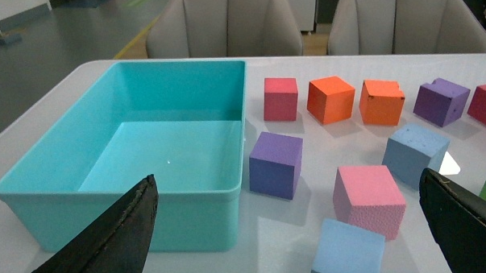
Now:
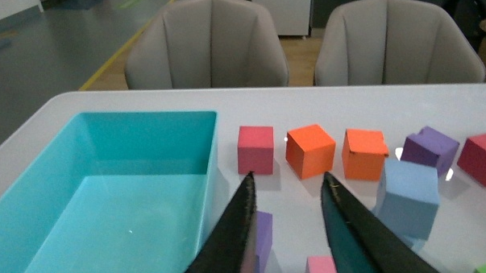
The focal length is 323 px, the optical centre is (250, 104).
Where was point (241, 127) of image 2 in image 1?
[266, 79]
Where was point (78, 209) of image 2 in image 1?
[118, 147]
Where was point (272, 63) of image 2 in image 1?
[287, 36]
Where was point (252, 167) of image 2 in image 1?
[277, 114]
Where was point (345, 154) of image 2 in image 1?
[363, 101]
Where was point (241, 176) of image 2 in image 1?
[266, 123]
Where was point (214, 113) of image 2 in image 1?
[243, 62]
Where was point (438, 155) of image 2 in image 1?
[451, 98]
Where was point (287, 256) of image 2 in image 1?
[315, 179]
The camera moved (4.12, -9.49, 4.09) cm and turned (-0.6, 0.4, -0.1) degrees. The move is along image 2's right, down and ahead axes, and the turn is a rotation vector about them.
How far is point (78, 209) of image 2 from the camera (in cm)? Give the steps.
In image 1: (118, 147)
Lens distortion: small
Without the rotation = (118, 147) rotated by (0.6, -0.4, 0.1) degrees = (115, 143)
Parallax in y = 143 - 209 = -66 px
Pixels from centre = 143 - 104 = 39 px
Depth = (focal length * move down - pixels from centre * move ahead) / parallax = (323 * (-9.49) - 39 * 4.09) / (-66) = (-3065.27 - 159.51) / (-66) = -3224.78 / (-66) = 48.9 cm
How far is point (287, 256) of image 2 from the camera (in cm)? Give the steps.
In image 1: (315, 179)
Lens distortion: small
Without the rotation = (315, 179) rotated by (0.6, -0.4, 0.1) degrees = (312, 175)
Parallax in y = 175 - 256 = -81 px
Pixels from centre = 175 - 104 = 71 px
Depth = (focal length * move down - pixels from centre * move ahead) / parallax = (323 * (-9.49) - 71 * 4.09) / (-81) = (-3065.27 - 290.39) / (-81) = -3355.66 / (-81) = 41.4 cm
